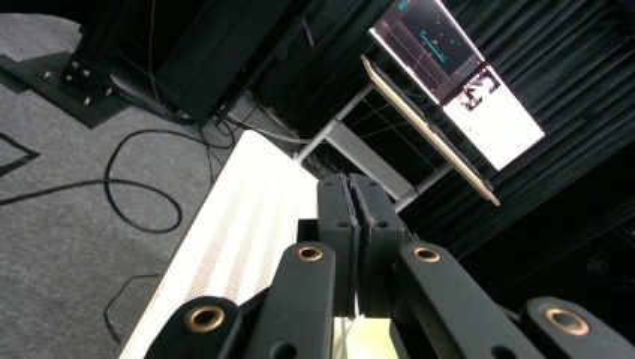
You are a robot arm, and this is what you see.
By my estimate, the surface at <149, 240> is 3 feet from the camera.
The surface at <562, 284> lies at roughly 5 feet from the camera.
The distance between the lens and the surface at <105, 87> is 4 feet.
